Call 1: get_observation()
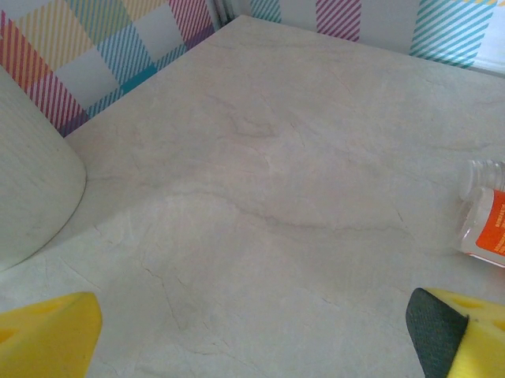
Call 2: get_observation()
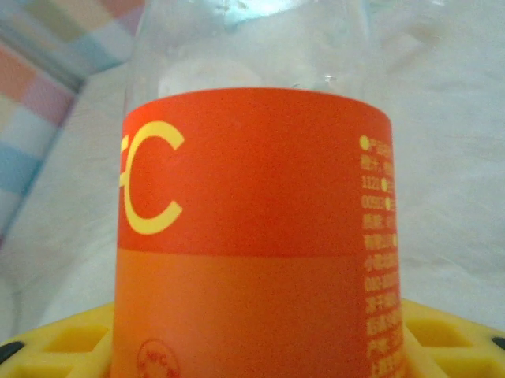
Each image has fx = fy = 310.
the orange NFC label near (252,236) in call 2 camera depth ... 4 centimeters
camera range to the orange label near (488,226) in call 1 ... 23 centimeters
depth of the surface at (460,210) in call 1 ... 30 centimeters
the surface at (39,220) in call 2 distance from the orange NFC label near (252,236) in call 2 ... 61 centimeters
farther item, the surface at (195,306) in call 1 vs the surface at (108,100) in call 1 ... the surface at (108,100) in call 1
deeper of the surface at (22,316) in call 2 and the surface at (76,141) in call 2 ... the surface at (76,141) in call 2
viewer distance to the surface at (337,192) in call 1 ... 35 centimeters
